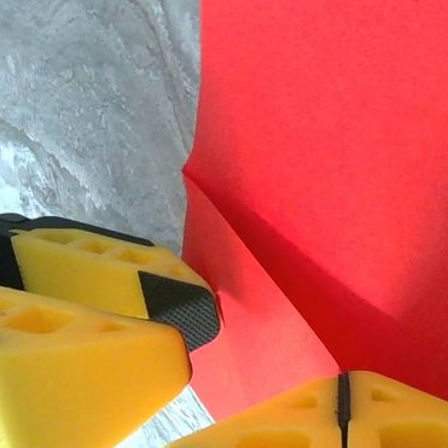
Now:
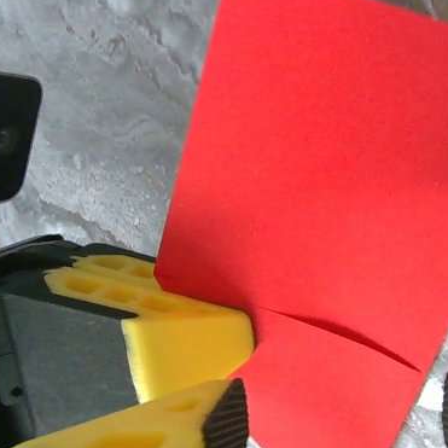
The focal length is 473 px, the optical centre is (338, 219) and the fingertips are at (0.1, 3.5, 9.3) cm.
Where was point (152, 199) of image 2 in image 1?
[87, 115]
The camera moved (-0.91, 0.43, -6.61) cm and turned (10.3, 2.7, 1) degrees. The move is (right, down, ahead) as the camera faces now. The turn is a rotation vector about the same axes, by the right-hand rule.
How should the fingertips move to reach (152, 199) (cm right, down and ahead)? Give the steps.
Match in image 1: (87, 115)
Lens distortion: small
Corrected for the turn = (87, 115) rotated by (-10.3, -2.7, -1) degrees = (63, 205)
Disparity in x = 63 − 152 = -89 px
Pixels from centre = 63 − 338 = -275 px
Depth = (focal length × move right − pixels from centre × move ahead) / disparity = (473 × (-0.91) − (-275) × (-6.61)) / (-89) = (-430.43 − 1817.75) / (-89) = -2248.18 / (-89) = 25.3 cm
Right of the camera = (x − centre x) × depth / focal length = (152 − 338) × 25.3 / 473 = -9.9 cm
Down from the camera = (y − centre y) × depth / focal length = (199 − 219) × 25.3 / 473 = -1.1 cm
Offset = (right, down, depth) − fingertips = (-9.9, -1.1, 25.3) − (0.1, 3.5, 9.3) = (-10.0, -4.6, 16.0) cm
Between the fingers? no
